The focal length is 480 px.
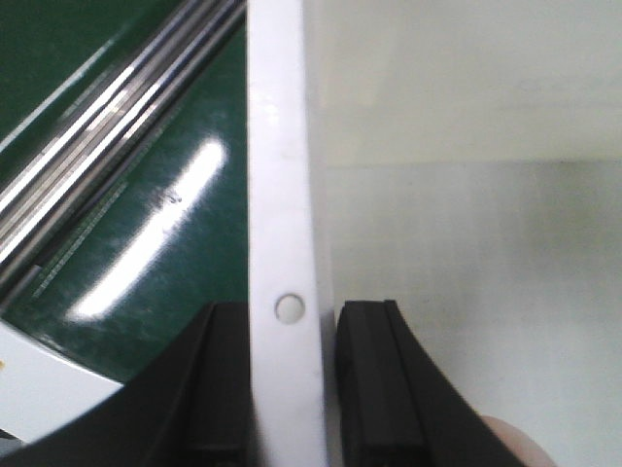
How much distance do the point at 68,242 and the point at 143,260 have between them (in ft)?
0.223

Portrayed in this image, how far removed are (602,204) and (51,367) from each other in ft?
1.417

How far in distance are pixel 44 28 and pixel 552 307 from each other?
54.5cm

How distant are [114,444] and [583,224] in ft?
1.188

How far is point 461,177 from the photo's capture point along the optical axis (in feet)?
1.134

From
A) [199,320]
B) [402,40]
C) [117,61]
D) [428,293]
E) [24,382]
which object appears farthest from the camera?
[117,61]

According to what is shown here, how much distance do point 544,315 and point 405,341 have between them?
0.273 m

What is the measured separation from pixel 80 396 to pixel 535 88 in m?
0.385

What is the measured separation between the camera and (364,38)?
232mm

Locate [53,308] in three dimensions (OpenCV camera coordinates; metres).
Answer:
(-0.201, 0.079, 0.399)

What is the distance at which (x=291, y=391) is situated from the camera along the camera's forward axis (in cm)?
8.6

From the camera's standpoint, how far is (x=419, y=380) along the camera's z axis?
81 mm

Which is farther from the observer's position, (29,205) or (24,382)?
(29,205)

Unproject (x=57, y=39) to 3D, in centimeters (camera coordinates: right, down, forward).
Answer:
(-25.2, -18.2, 50.9)

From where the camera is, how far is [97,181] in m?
0.442

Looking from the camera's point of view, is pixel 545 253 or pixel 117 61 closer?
pixel 545 253

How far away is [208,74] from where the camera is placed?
495mm

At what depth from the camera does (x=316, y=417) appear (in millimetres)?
85

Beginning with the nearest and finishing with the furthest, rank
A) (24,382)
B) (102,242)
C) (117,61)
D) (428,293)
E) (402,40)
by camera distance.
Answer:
(402,40) → (428,293) → (24,382) → (102,242) → (117,61)

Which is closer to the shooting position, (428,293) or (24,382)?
(428,293)

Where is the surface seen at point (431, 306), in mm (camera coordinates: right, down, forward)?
(88, 63, 320)

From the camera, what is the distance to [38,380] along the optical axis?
37.4 centimetres

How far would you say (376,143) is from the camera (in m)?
0.313
